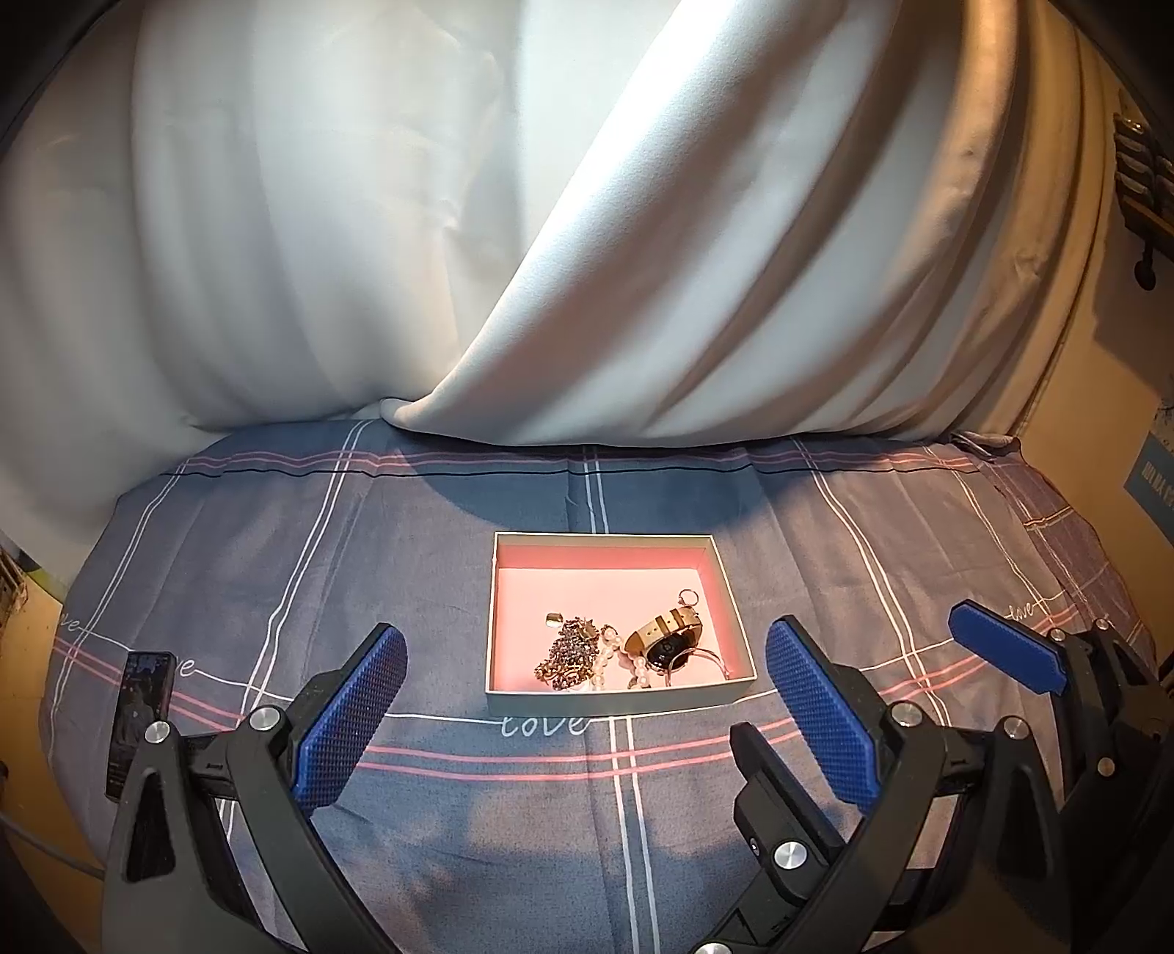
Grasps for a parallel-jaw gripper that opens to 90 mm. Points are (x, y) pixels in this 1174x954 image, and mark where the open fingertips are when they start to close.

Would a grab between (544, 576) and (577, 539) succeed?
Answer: No

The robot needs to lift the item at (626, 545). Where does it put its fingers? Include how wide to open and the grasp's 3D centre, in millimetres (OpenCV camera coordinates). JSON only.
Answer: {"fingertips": [[657, 685], [671, 722]], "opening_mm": 33, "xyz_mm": [60, 160, 316]}

